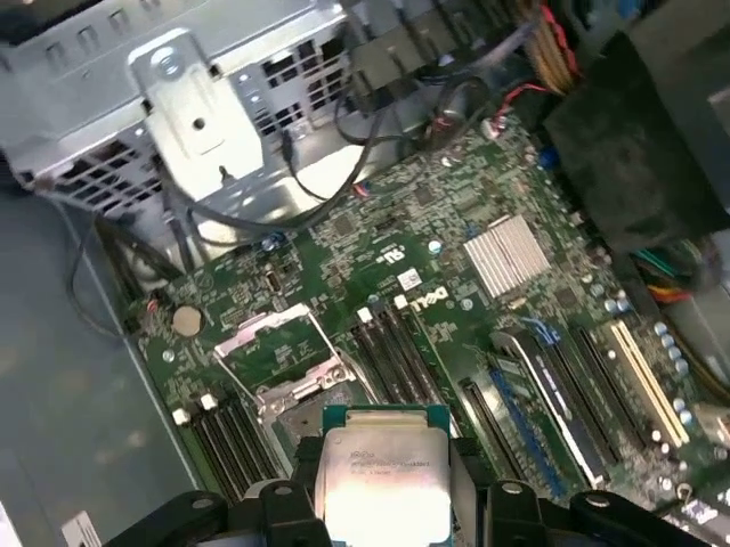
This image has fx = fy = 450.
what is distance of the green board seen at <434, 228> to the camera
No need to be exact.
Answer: about 0.31 m
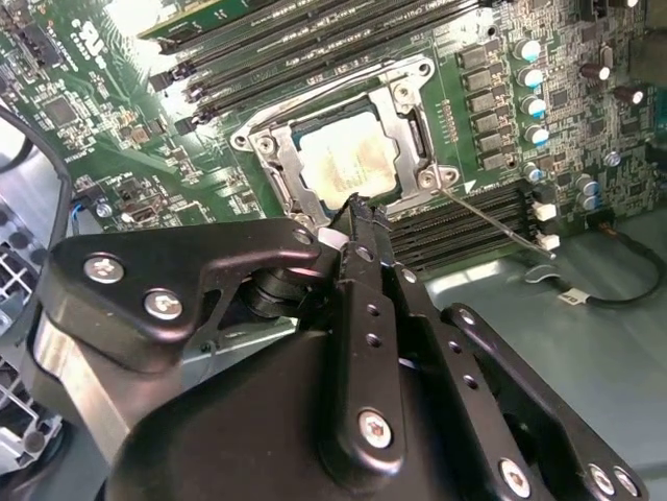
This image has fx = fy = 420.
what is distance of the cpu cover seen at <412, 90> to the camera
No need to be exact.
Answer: about 0.19 m
